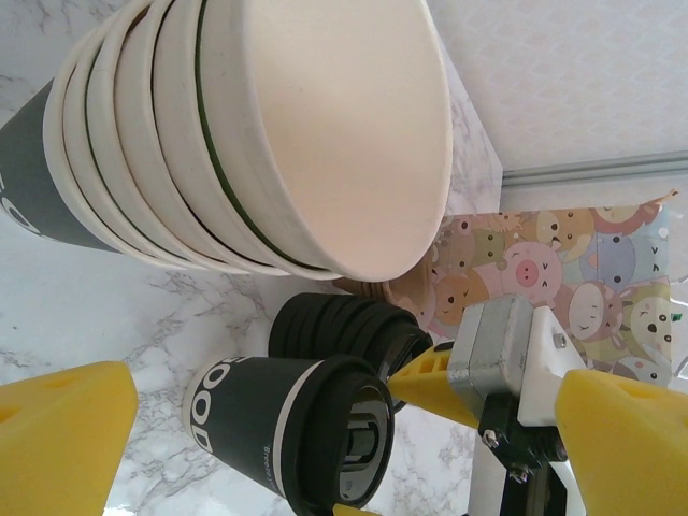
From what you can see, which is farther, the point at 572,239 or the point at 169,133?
the point at 572,239

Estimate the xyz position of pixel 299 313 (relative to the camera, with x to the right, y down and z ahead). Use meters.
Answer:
(-0.035, 0.046, 0.337)

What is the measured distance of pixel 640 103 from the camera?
2.337 feet

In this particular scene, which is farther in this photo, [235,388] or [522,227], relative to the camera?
[522,227]

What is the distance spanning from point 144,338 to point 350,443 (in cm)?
13.8

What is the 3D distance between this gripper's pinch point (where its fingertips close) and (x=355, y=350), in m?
0.204

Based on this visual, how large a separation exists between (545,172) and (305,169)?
93.2 cm

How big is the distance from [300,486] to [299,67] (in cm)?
18.6

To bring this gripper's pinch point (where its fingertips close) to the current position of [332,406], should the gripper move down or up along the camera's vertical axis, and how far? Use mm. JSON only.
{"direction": "down", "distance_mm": 46}

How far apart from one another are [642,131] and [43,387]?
96.1 cm

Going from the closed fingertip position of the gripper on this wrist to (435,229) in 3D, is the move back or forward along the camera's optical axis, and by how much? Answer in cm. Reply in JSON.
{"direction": "forward", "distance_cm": 3.4}

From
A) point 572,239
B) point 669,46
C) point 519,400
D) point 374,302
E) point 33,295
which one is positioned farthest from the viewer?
point 669,46

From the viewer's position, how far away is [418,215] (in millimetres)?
131

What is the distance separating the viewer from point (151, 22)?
0.090 meters

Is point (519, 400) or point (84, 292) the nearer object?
point (519, 400)

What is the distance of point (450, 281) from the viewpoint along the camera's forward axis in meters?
0.449

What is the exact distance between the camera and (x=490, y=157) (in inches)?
34.11

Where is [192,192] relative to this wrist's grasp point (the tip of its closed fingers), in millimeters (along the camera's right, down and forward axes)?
(-34, -43, -4)

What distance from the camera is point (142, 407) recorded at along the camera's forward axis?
0.828 ft

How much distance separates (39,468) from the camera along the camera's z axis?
0.067 metres

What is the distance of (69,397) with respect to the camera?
2.88 inches

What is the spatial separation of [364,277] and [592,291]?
0.354 m

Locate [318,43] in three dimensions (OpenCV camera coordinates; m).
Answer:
(-0.008, -0.068, 0.133)

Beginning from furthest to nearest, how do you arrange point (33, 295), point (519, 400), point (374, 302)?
point (374, 302)
point (33, 295)
point (519, 400)

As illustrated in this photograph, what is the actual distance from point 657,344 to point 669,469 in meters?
0.347

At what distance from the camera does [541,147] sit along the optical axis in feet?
2.901

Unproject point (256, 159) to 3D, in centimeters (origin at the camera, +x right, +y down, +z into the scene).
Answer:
(-1.5, -1.7, 7.5)
